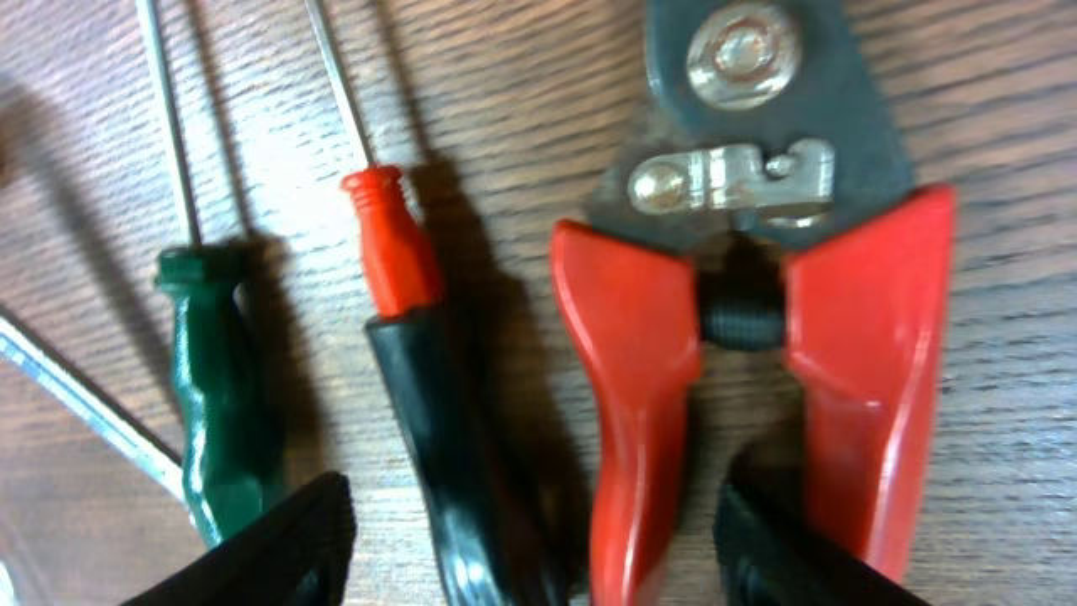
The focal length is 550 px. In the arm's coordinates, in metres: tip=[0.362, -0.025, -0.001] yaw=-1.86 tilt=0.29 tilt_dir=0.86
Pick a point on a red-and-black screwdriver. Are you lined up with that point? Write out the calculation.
Red-and-black screwdriver: at (428, 352)
Spot straight below the gripper: (532, 501)
Gap right in the picture ≈ -0.016 m
Gap up in the picture ≈ 0.028 m
Picture right, in the arm's axes = (cos(yaw), sin(yaw)) = (cos(-1.86), sin(-1.86)) = (-0.285, -0.958)
Picture up, in the arm's axes = (-sin(yaw), cos(yaw)) = (0.958, -0.285)
Move = gap right * picture right + gap up * picture up = -0.016 * (-0.285, -0.958) + 0.028 * (0.958, -0.285) = (0.031, 0.007) m
Goal = tip + move = (0.362, -0.025) + (0.031, 0.007) = (0.393, -0.018) m
Length of the move = sqrt(0.031^2 + 0.007^2) = 0.032 m
Lined up (within 0.02 m)? 0.032 >= 0.02, so no
